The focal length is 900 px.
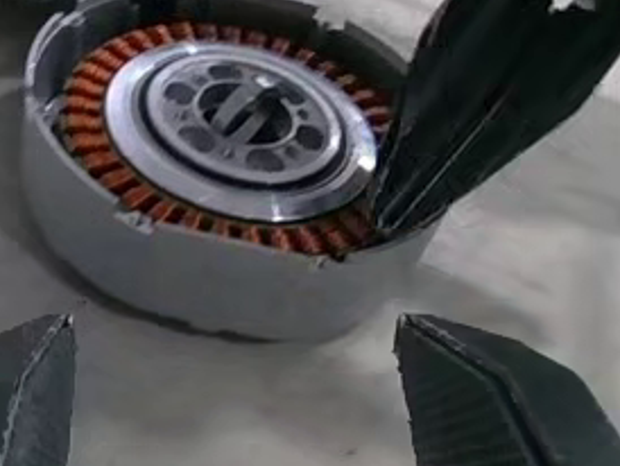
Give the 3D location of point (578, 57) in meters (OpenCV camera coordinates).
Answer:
(0.046, -0.031, 0.168)

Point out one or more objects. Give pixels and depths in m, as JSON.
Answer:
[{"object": "housing", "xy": [216, 184], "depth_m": 0.174}]

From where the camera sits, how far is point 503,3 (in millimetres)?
164

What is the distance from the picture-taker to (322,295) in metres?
0.17

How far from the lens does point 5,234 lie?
0.18 m

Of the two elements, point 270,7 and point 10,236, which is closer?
point 10,236

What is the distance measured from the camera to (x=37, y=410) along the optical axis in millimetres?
89

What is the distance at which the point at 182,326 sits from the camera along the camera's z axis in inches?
6.97

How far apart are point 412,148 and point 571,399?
89 millimetres

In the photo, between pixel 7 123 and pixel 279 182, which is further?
pixel 7 123

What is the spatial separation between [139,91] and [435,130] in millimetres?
66

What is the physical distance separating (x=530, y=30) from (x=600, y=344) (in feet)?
0.26

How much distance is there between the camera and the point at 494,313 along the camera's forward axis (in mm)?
206

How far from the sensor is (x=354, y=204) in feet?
0.60

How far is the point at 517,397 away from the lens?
3.24 inches

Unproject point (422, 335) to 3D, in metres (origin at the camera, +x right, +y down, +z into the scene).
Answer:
(0.013, 0.013, 0.112)

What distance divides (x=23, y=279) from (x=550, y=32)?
0.11m

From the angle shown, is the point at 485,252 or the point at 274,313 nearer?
the point at 274,313
